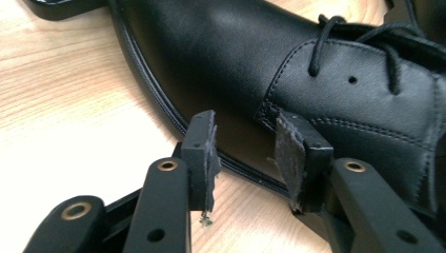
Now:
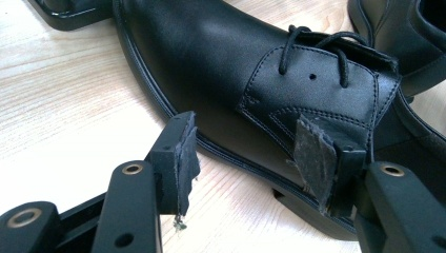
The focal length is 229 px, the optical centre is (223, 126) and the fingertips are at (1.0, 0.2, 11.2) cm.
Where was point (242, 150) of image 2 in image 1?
[259, 164]
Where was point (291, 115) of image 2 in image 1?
[324, 127]
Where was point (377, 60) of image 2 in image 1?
[439, 59]
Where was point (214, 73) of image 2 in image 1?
[227, 72]
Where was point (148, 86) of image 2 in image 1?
[149, 87]
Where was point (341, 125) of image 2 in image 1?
[389, 142]
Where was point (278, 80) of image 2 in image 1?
[307, 83]
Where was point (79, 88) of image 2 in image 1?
[68, 88]
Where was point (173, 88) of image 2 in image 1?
[177, 89]
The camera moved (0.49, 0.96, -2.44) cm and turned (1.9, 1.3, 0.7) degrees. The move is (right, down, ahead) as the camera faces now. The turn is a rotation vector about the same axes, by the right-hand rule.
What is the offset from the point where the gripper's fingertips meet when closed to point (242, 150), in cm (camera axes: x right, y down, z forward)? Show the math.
Match in image 1: (259, 164)
Lens distortion: small
Corrected for the turn = (259, 164) rotated by (-1.9, -1.3, -0.7) degrees = (254, 171)
Parallax in y = 171 − 150 = 21 px
Pixels from centre = 171 − 126 = 45 px
Depth = (focal length × move down − pixels from centre × move ahead) ÷ parallax = (229 × 0.96 − 45 × (-2.44)) ÷ 21 = (219.84 − (-109.8)) ÷ 21 = 329.64 ÷ 21 = 15.7 cm
Right of the camera = (x − centre x) × depth ÷ focal length = (242 − 223) × 15.7 ÷ 229 = 1.3 cm
Down from the camera = (y − centre y) × depth ÷ focal length = (150 − 126) × 15.7 ÷ 229 = 1.6 cm
Offset = (right, down, depth) − fingertips = (1.3, 1.6, 15.7) − (1.0, 0.2, 11.2) = (0.3, 1.4, 4.5) cm
Between the fingers? no
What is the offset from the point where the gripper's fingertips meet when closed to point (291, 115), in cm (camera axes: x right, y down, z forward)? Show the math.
Match in image 1: (324, 127)
Lens distortion: small
Corrected for the turn = (324, 127) rotated by (-1.9, -1.3, -0.7) degrees = (318, 133)
Parallax in x = 318 − 291 = 27 px
Pixels from centre = 318 − 223 = 95 px
Depth = (focal length × move right − pixels from centre × move ahead) ÷ parallax = (229 × 0.49 − 95 × (-2.44)) ÷ 27 = (112.21 − (-231.8)) ÷ 27 = 344.01 ÷ 27 = 12.7 cm
Right of the camera = (x − centre x) × depth ÷ focal length = (291 − 223) × 12.7 ÷ 229 = 3.8 cm
Down from the camera = (y − centre y) × depth ÷ focal length = (115 − 126) × 12.7 ÷ 229 = -0.6 cm
Offset = (right, down, depth) − fingertips = (3.8, -0.6, 12.7) − (1.0, 0.2, 11.2) = (2.8, -0.8, 1.5) cm
Between the fingers? no
